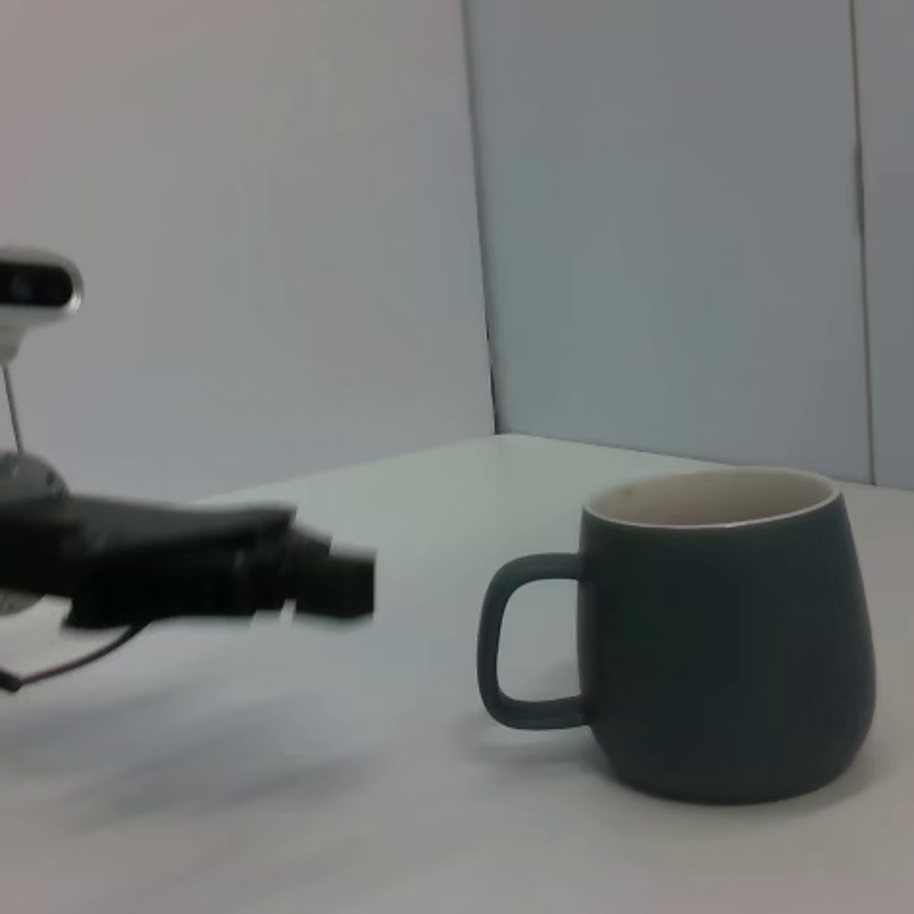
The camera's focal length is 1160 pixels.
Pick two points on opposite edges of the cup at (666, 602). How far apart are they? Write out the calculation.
Actual size ≈ 11.1 cm
Endpoints: (649, 480), (695, 800)
Size in pixels = sqrt((695 - 649)^2 + (800 - 480)^2) = 323 px
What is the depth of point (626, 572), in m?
0.361
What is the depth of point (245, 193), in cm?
83.9
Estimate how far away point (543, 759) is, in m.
0.399
